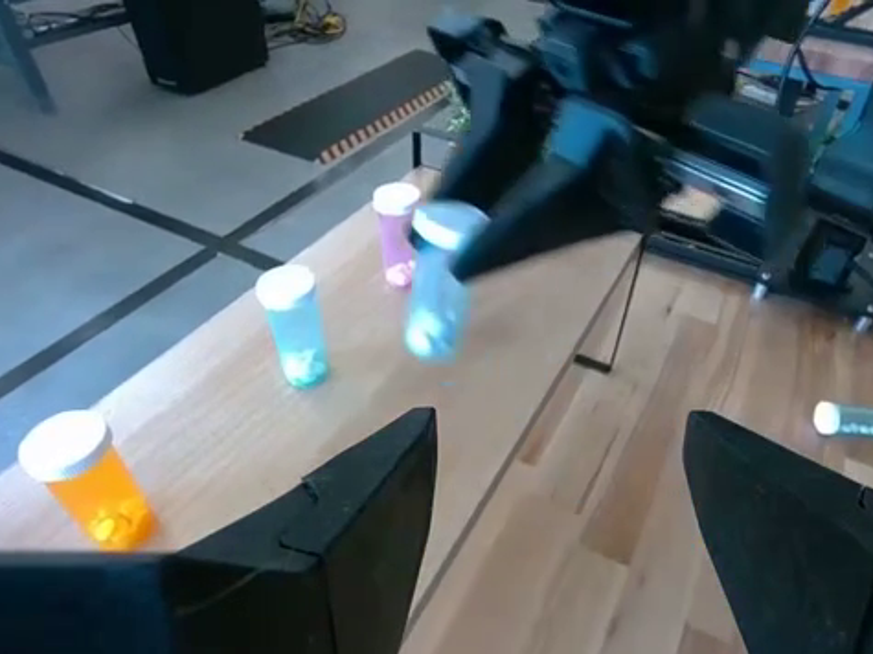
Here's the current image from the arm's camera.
If a depth image from this camera shows near things brighter, would the white cap near (63, 449) appear brighter than the pink bottle near (397, 195)? Yes.
If a sonar at the camera pinged, whose echo would come back last, the pink bottle near (397, 195) or the white cap near (63, 449)? The pink bottle.
Pushing the white cap near (63, 449) from its right side in the image, would it travel toward the middle or the edge of the photo? The edge.
Picture this frame reflected across its horizontal center line. On which side of the white cap near (63, 449), left or right, does the pink bottle near (397, 195) land? Right.
